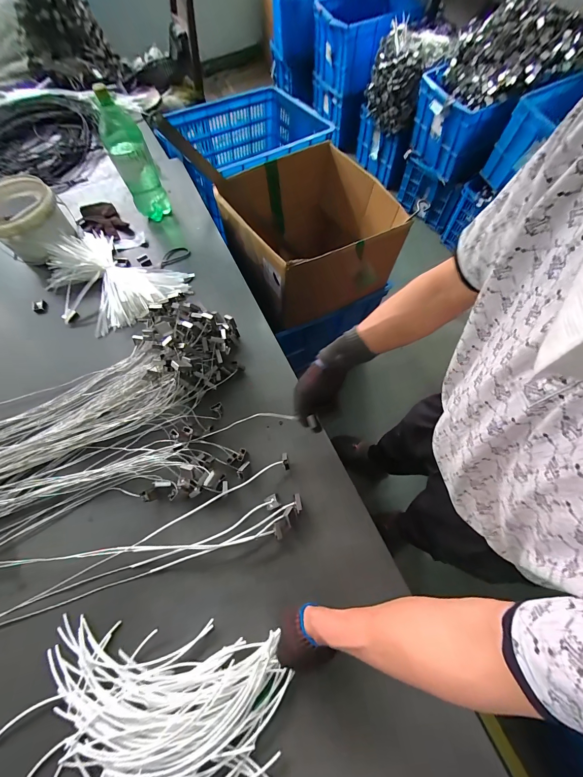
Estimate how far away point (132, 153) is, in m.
0.85
